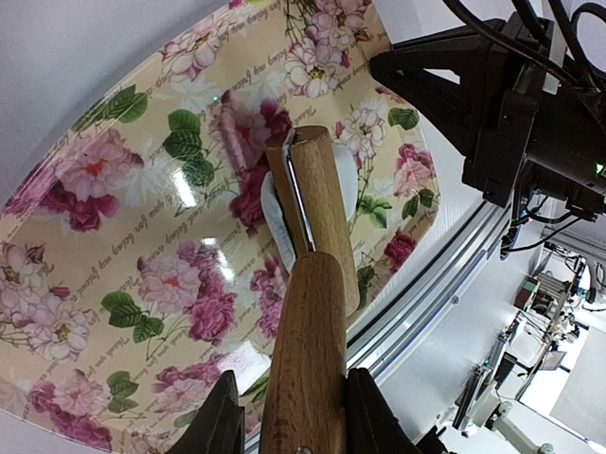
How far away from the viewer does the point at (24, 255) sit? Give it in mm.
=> 104 mm.
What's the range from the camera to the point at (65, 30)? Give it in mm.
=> 89 mm.
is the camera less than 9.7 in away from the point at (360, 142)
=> Yep.
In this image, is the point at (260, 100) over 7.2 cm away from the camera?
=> Yep.
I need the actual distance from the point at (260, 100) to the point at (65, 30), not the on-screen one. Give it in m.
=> 0.095 m.
